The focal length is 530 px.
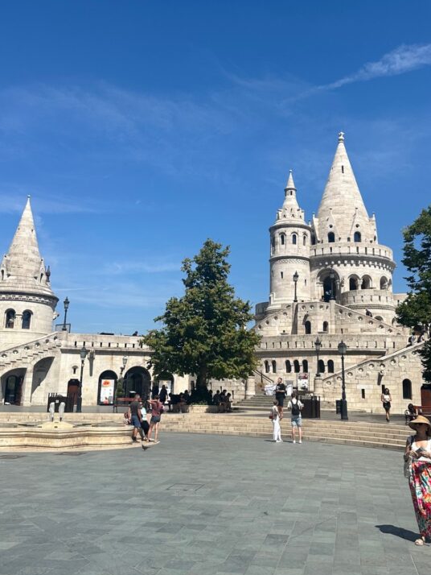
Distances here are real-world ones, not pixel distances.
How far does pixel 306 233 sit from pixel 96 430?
155ft

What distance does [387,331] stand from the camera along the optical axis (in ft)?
142

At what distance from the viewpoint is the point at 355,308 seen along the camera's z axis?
181 ft

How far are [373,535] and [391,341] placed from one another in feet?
111

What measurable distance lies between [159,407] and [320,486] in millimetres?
10585

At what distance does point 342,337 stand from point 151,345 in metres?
15.8

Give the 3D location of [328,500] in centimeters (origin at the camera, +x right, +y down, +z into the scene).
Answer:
(194, 364, 912)

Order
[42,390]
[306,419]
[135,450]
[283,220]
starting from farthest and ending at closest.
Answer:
[283,220], [42,390], [306,419], [135,450]

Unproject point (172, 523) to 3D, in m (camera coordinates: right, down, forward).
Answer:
(-0.60, 3.31, 7.61)

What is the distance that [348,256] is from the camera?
5924cm

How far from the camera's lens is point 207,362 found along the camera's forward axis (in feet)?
98.9

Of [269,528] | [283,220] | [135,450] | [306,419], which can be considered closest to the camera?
[269,528]

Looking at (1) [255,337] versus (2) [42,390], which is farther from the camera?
(2) [42,390]

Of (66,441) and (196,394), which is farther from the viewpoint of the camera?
(196,394)

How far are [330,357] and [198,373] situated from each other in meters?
13.0

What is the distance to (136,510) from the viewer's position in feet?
27.5

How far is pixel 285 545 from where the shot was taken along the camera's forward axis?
665 centimetres

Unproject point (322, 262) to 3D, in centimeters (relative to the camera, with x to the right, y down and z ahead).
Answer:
(1216, -279, 6019)

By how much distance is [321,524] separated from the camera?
24.8 ft

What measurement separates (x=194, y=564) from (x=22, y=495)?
465cm

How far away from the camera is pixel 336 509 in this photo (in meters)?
8.49

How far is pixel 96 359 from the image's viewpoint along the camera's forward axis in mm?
43074

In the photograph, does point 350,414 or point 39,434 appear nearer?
point 39,434
